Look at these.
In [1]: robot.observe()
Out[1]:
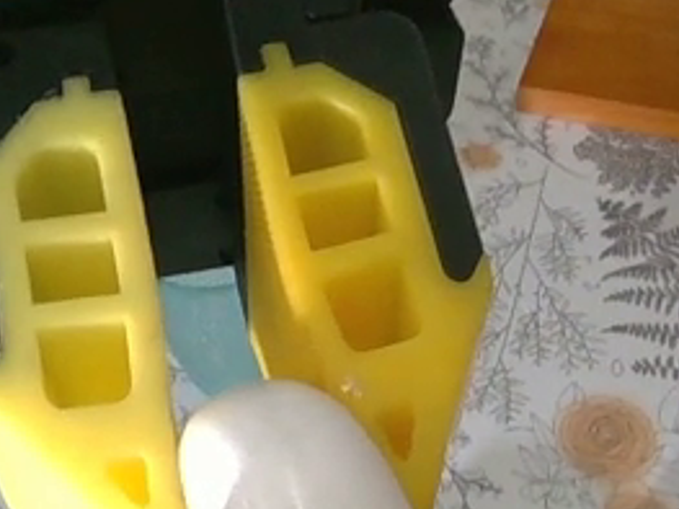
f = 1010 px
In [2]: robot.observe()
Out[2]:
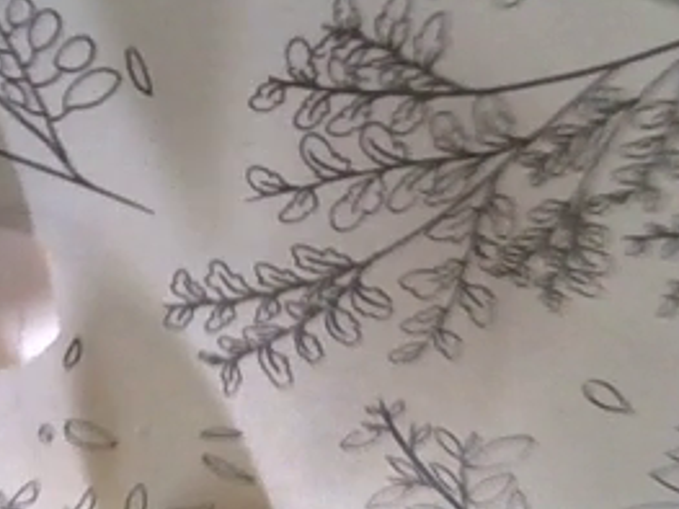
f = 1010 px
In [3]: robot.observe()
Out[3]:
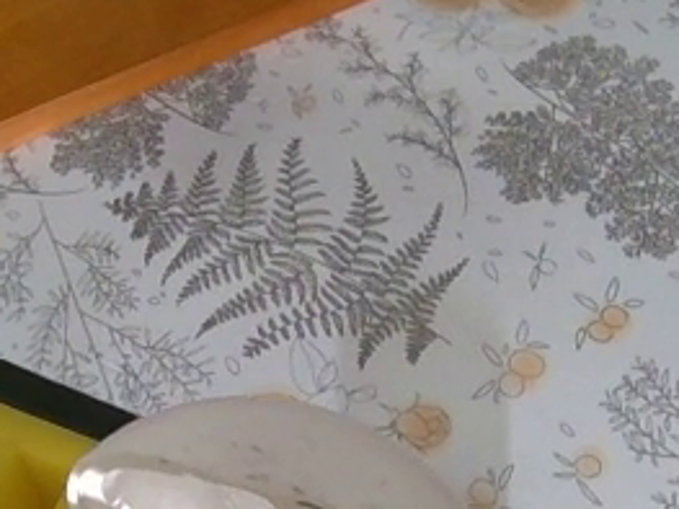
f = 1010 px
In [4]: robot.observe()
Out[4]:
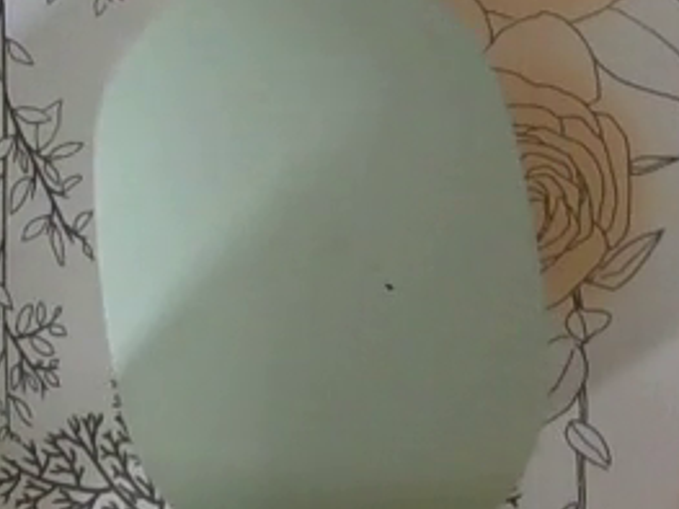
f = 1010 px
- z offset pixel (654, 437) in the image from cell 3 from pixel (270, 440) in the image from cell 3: 26 cm.
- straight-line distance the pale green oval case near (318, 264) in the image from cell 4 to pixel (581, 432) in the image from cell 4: 4 cm.
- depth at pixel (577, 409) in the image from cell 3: 37 cm.
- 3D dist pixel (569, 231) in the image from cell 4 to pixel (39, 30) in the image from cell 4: 7 cm.
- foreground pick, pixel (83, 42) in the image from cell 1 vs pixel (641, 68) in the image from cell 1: Pixel (83, 42) in the image from cell 1.
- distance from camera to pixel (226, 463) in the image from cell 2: 10 cm.
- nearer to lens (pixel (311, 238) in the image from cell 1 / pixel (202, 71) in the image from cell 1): Pixel (311, 238) in the image from cell 1.
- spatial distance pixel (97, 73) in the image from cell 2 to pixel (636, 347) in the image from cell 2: 6 cm.
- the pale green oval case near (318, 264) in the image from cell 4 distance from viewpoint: 9 cm.
